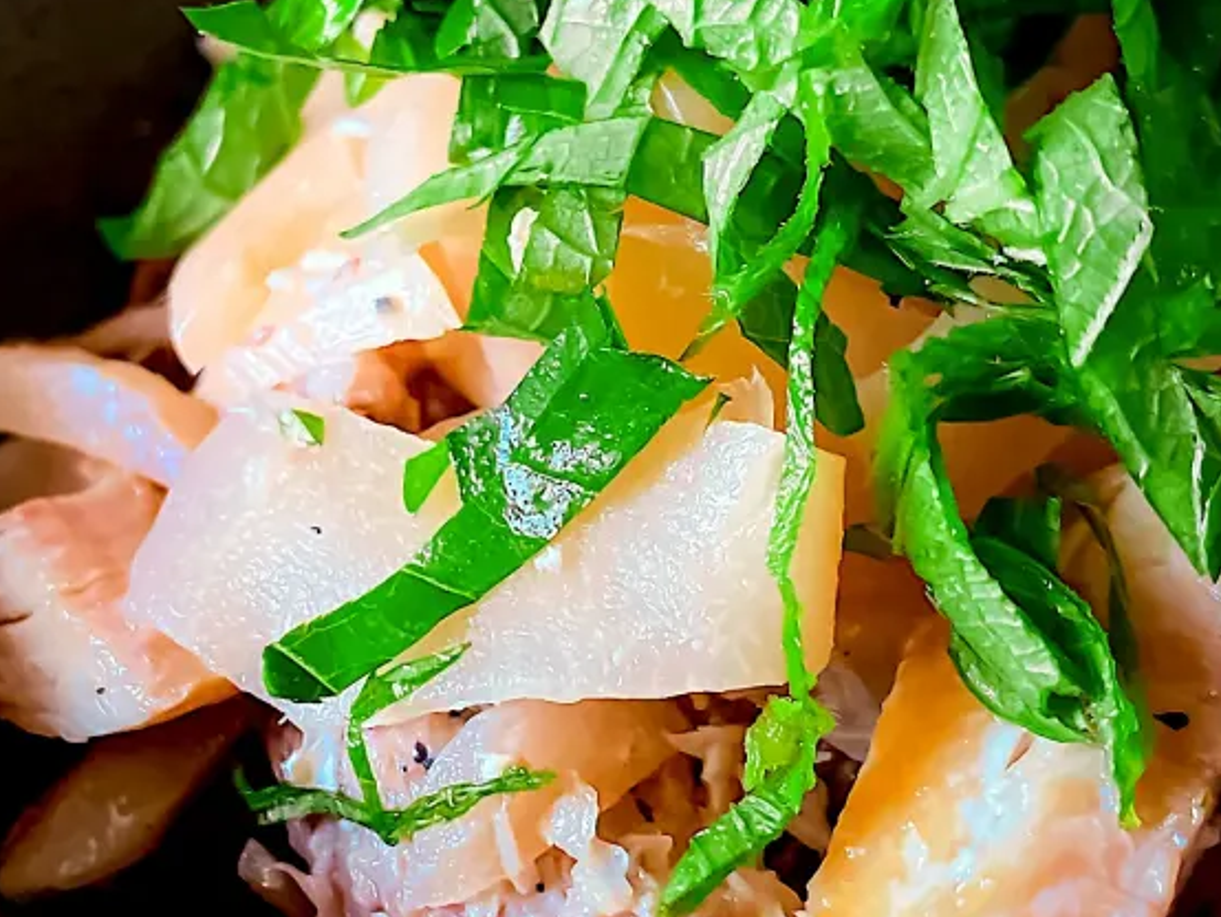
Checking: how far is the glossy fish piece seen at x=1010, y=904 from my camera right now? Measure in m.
The glossy fish piece seen at x=1010, y=904 sits about 0.159 m away.
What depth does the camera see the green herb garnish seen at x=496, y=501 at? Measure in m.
The camera is 0.167 m from the green herb garnish seen at x=496, y=501.
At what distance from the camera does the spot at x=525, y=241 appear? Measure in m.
I'd estimate 0.175 m.
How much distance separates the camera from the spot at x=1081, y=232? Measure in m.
Estimated at 0.159 m.
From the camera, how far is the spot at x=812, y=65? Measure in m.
The spot at x=812, y=65 sits about 0.164 m away.
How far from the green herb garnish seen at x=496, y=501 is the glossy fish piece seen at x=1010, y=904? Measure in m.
Best guess: 0.035 m.
